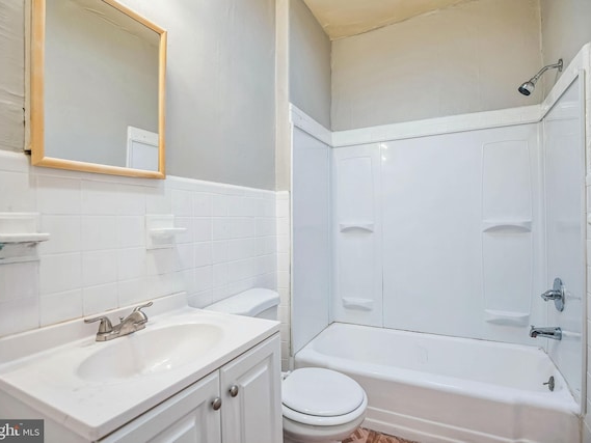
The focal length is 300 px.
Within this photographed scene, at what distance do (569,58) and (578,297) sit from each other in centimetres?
116

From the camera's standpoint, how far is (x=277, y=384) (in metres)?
1.04

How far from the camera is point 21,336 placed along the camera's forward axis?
2.60 feet

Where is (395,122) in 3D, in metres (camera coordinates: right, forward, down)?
(0.79, 2.33, -0.78)

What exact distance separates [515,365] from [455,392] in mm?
707

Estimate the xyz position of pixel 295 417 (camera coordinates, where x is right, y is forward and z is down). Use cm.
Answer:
(0, 127, 83)

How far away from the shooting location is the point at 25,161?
0.83 metres

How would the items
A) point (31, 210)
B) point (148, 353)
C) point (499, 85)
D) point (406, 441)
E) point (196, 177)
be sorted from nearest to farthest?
point (31, 210) < point (148, 353) < point (196, 177) < point (406, 441) < point (499, 85)

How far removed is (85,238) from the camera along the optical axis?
3.12 ft

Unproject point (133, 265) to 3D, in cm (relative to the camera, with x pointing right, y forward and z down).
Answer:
(-58, 108, 16)

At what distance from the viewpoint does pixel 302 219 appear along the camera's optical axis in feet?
6.75

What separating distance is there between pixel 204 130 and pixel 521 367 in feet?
7.77

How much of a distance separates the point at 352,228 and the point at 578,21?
5.63 feet

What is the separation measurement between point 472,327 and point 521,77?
176cm

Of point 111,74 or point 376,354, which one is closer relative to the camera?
point 111,74

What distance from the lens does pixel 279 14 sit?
77.0 inches

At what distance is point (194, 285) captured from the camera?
4.35 ft

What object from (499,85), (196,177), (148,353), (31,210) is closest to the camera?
(31,210)

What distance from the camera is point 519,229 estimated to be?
197 centimetres

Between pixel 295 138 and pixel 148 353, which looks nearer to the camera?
pixel 148 353

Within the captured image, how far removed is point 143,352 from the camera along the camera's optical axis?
3.23 ft

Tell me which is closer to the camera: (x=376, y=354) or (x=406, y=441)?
(x=406, y=441)

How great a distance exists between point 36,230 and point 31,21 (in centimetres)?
58
